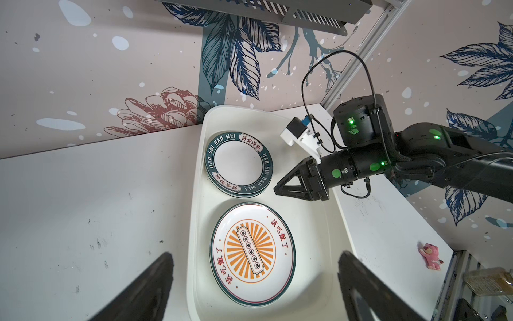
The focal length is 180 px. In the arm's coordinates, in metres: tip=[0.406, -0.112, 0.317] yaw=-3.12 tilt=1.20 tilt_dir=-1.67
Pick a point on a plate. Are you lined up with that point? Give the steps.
Plate: pixel (252, 243)
Spot straight below the gripper: (200, 305)
Error right in the image ≈ 0.090 m
Error up in the image ≈ 0.100 m
Image right, in the arm's axes = (cos(yaw), sin(yaw)) = (cos(-3.12), sin(-3.12)) = (-1.000, -0.022)
Image up, in the arm's axes = (-sin(yaw), cos(yaw)) = (0.022, -1.000)
Move = error right × image right + error up × image up = 0.090 × (-1.000, -0.022) + 0.100 × (0.022, -1.000) = (-0.088, -0.102) m
Target = tip + move = (0.406, -0.112) + (-0.088, -0.102) = (0.318, -0.214) m
Distance to move = √((-0.088)² + (-0.102)²) = 0.135 m
Lined up (within 0.02 m)? 0.135 ≥ 0.02, so no
